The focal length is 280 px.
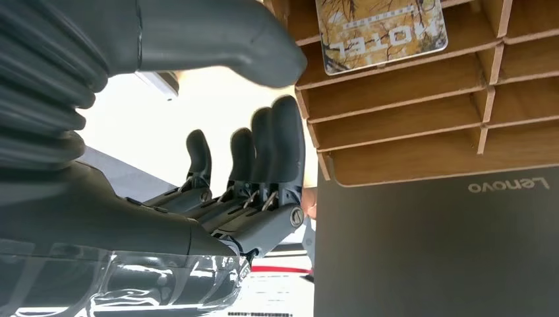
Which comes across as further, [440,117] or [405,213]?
[405,213]

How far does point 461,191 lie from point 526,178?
54mm

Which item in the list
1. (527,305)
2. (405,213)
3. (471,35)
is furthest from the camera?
(405,213)

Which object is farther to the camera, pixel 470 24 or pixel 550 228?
pixel 550 228

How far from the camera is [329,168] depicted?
0.213 m

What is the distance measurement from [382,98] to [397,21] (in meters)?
0.048

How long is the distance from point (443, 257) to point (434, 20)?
0.627 feet

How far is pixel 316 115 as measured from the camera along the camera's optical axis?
0.586 ft

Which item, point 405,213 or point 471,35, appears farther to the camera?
point 405,213

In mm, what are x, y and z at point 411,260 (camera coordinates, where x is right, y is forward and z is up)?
(113, 240, -84)

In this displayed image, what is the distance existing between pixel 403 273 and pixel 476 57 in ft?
0.558

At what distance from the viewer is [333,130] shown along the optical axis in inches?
7.74

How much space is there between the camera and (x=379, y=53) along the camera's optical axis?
13.0 centimetres

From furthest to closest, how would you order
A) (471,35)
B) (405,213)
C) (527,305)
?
1. (405,213)
2. (527,305)
3. (471,35)

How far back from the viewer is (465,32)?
0.143 m

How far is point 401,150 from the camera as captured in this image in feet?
0.665

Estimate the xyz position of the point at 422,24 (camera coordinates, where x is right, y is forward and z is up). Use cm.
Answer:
(6.4, 12.6, 6.2)

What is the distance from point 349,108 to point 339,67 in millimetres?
42

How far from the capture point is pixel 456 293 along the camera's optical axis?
21.3 cm

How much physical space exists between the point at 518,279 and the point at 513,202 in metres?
0.070

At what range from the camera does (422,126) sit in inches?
6.96

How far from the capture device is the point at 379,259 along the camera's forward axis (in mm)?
249

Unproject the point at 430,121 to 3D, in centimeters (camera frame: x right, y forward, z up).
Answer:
(9.5, 17.6, 2.5)
